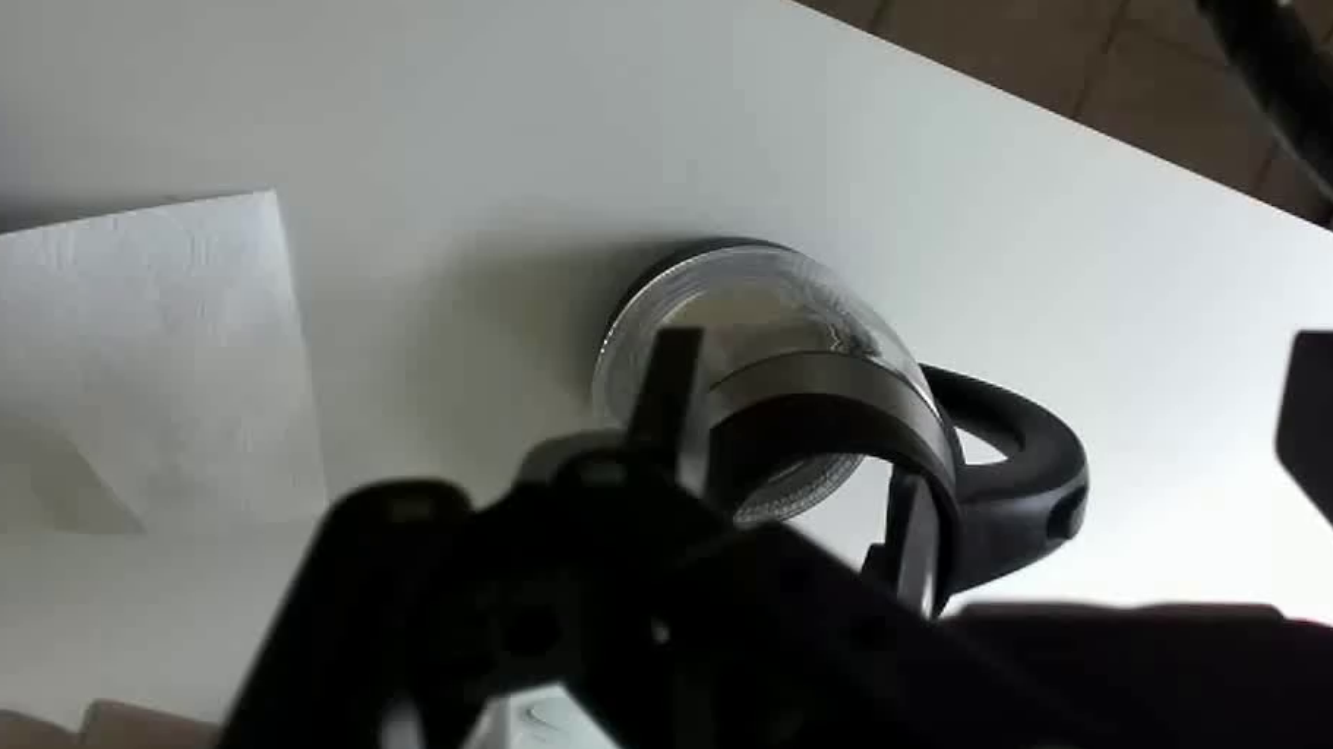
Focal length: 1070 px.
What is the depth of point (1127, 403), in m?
0.680
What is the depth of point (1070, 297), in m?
0.652
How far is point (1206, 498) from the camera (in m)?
0.713
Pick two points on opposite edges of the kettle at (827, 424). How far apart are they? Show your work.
True span ≈ 23.6 cm
Edge pixels: (626, 294), (1036, 558)
Span in pixels = √((1036 − 626)² + (558 − 294)²) = 488 px
